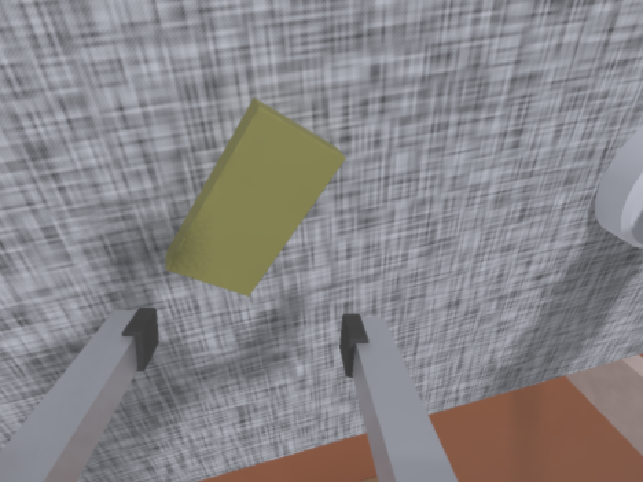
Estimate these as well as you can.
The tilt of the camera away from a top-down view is 39 deg.
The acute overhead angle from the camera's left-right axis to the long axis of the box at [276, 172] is 54 deg.
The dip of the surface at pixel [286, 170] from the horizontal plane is 0 deg.
